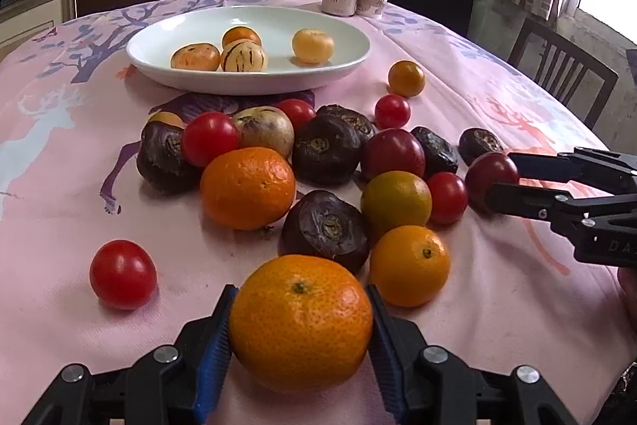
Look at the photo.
closer: the glossy red tomato seen at <122, 272> or the white plate - The glossy red tomato
grip width for the large orange seen at <299, 319> - 4 centimeters
